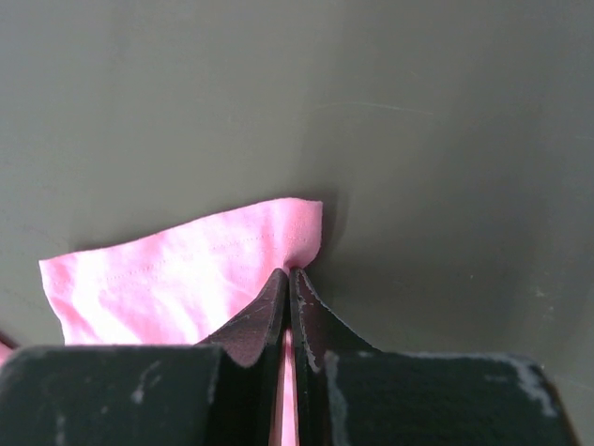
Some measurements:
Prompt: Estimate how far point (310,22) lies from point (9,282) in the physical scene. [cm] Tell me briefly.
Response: Straight-line distance, point (9,282) to point (310,22): 26.0cm.

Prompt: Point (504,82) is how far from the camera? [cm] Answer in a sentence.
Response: The estimated depth of point (504,82) from the camera is 11.0cm.

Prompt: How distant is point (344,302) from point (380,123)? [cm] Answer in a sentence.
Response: The real-world distance between point (380,123) and point (344,302) is approximately 6.7cm.

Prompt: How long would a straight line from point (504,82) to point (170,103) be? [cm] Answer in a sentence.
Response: Going straight from point (504,82) to point (170,103) covers 13.7cm.

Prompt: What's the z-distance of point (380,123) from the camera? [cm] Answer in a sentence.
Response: From the viewpoint of this photo, point (380,123) is 12.8cm away.

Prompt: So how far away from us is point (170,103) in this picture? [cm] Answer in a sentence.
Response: In camera coordinates, point (170,103) has a depth of 17.1cm.

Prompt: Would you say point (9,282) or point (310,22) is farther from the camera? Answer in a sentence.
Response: Depth comparison of point (9,282) and point (310,22): the farther is point (9,282).

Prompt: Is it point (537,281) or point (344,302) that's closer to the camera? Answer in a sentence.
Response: When point (537,281) and point (344,302) are compared by distance to the camera, the closer is point (537,281).

